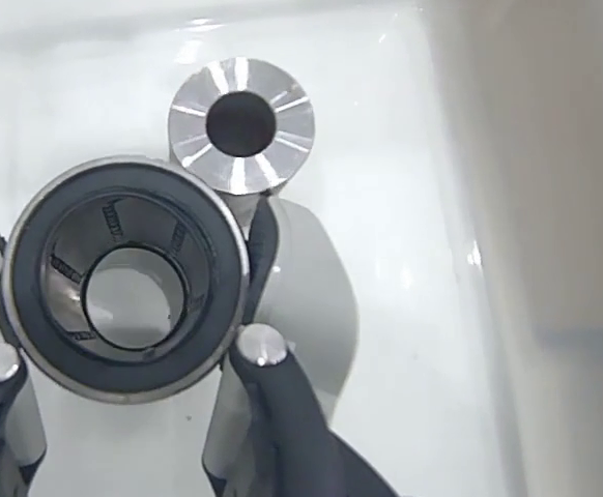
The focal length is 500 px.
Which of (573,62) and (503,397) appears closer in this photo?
(573,62)

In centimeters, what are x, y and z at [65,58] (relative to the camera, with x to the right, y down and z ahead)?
(-8.7, -7.3, 16.9)

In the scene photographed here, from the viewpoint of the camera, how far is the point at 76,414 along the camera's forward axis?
0.15 meters

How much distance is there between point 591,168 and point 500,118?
38 mm

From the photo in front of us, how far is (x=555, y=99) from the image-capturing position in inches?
6.30

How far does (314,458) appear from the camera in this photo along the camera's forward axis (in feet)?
0.25

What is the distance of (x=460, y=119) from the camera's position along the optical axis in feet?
0.64

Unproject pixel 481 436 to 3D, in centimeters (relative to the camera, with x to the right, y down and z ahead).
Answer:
(5.6, 6.1, 18.3)

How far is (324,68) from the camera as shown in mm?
191

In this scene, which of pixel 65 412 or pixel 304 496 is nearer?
pixel 304 496

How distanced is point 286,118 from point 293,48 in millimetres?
72

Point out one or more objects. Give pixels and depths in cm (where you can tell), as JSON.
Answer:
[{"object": "black-faced cylindrical bearing", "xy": [65, 250]}, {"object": "silver metal collar", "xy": [195, 125], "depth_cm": 12.7}]

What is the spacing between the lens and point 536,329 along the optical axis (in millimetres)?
181

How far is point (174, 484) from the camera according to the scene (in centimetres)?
15.7

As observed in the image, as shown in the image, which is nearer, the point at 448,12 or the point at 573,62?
the point at 573,62

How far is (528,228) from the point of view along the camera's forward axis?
178 mm

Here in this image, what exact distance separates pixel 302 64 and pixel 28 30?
0.346 ft

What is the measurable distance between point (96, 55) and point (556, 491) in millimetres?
215
